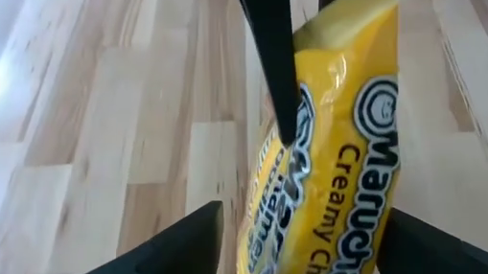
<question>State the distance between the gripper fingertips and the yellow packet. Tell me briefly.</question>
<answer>Approximately 3.0 cm.</answer>
